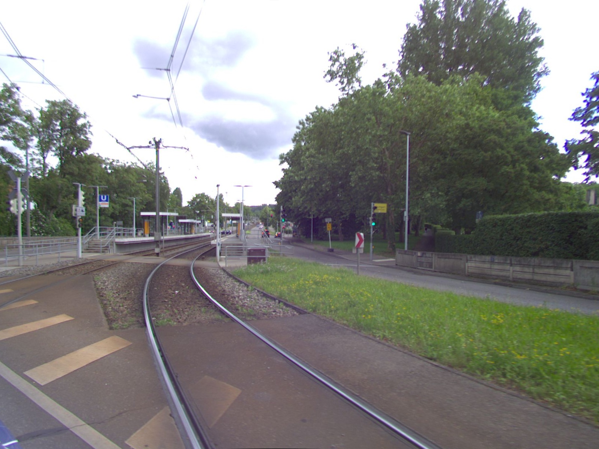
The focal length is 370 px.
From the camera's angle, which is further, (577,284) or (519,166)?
(519,166)

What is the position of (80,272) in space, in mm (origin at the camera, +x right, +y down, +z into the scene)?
(-7965, 1692, 13081)

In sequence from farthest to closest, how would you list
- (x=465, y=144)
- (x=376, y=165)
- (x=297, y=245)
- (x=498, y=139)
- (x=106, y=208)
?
(x=106, y=208) → (x=297, y=245) → (x=376, y=165) → (x=465, y=144) → (x=498, y=139)

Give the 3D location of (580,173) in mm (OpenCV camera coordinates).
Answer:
(11831, -2113, 16583)

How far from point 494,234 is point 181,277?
52.0 ft

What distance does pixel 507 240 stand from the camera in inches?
768

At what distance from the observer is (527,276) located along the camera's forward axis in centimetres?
1332

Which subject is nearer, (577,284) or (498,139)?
(577,284)

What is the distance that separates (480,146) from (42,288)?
884 inches

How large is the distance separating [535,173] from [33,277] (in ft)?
87.4

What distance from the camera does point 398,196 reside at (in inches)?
1154

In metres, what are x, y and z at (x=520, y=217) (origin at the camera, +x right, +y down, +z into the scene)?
(10.28, -0.30, 18.13)

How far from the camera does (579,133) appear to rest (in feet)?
51.5

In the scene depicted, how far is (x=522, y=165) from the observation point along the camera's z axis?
23.4m

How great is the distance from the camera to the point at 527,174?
77.5 feet

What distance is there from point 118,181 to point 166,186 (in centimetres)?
1299

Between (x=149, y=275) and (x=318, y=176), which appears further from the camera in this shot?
(x=318, y=176)

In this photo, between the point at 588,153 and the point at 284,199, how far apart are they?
51.4 m

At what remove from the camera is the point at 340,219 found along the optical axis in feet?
203

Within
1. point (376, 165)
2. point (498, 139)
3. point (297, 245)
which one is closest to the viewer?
point (498, 139)

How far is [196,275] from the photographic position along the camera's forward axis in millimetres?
13595

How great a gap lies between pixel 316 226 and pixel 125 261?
47.5 metres

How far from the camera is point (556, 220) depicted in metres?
16.7
